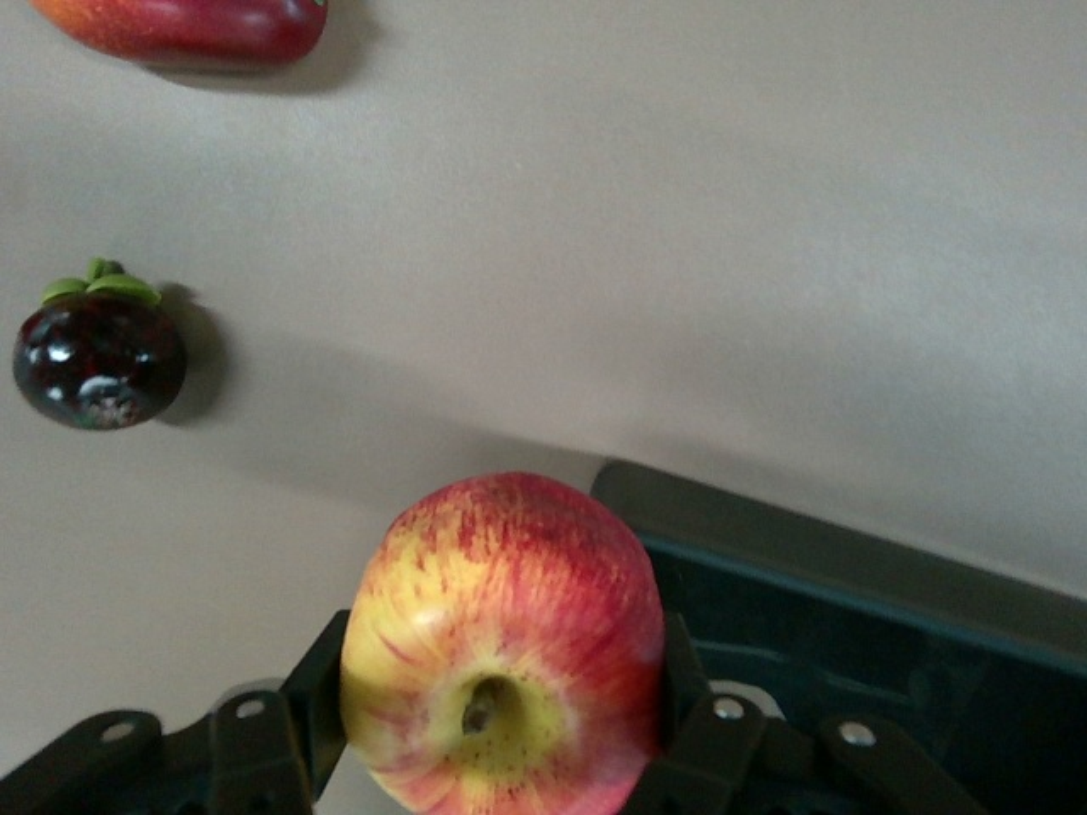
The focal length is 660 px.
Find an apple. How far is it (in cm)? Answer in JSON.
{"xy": [503, 654], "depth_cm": 12.1}
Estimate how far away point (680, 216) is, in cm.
27.9
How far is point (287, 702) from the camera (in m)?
0.117
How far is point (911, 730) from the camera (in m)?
0.338
